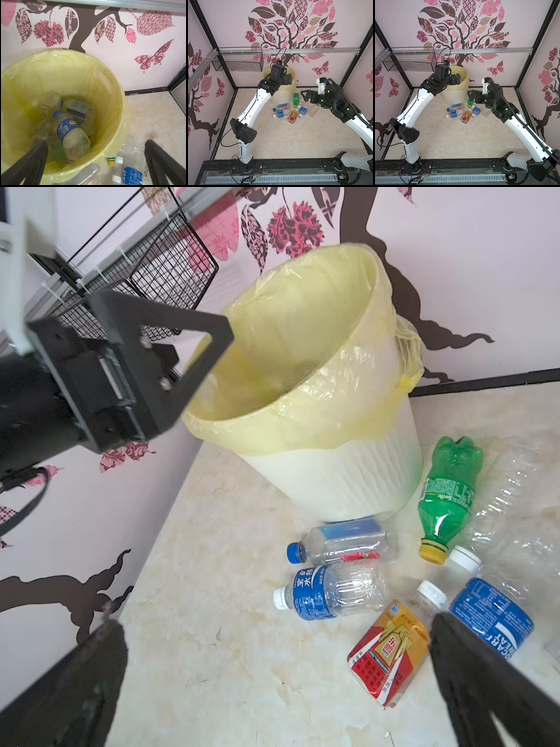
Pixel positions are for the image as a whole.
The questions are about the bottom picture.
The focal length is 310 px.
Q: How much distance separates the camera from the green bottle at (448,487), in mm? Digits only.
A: 401
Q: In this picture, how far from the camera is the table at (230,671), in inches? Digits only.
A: 19
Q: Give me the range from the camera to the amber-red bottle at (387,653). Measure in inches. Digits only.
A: 14
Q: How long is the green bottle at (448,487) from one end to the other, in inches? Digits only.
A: 6
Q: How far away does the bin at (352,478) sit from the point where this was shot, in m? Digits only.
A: 0.38
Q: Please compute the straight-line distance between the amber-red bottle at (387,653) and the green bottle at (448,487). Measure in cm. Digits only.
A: 20
